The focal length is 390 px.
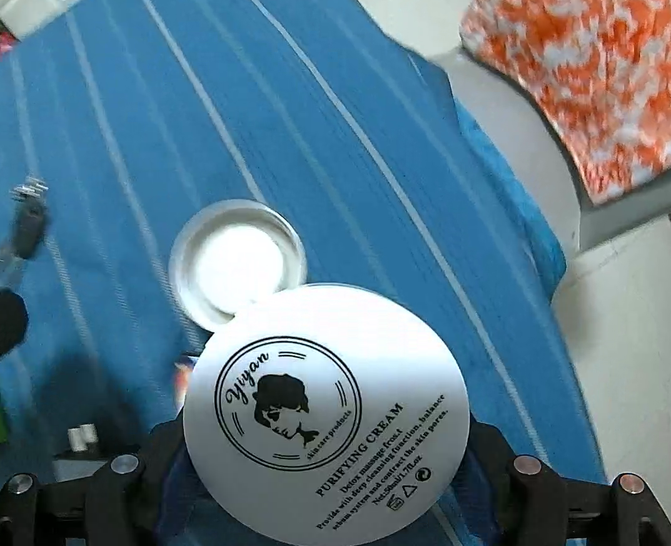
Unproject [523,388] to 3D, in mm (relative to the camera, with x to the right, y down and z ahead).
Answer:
(102, 61, 184)

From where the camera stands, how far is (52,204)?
20.2 centimetres

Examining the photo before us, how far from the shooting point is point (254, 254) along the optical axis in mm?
175

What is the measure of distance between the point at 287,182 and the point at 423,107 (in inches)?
3.60

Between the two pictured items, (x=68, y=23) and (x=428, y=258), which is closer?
(x=428, y=258)

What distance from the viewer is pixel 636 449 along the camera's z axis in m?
0.809

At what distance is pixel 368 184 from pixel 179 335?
12.7 centimetres

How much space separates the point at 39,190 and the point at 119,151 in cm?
7.1

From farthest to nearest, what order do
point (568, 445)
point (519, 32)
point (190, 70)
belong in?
point (519, 32)
point (190, 70)
point (568, 445)

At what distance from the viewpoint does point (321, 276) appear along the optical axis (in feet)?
0.635

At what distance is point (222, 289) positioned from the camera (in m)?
0.173

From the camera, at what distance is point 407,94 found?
20.9 centimetres

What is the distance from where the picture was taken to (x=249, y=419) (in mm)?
79

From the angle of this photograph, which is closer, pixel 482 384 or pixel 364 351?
pixel 364 351

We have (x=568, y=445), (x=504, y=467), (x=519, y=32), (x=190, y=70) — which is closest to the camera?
(x=504, y=467)

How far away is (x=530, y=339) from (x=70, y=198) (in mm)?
289

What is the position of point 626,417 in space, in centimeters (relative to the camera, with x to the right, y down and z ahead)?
(85.3, 40.9, 82.6)

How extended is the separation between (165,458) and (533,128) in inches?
24.34

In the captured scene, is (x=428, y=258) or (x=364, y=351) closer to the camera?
(x=364, y=351)

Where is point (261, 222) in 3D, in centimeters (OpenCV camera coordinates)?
(-3.4, -2.3, 17.6)

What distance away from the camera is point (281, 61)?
21.3 cm

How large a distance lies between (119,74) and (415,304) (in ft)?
0.821

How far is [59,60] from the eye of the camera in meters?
0.221
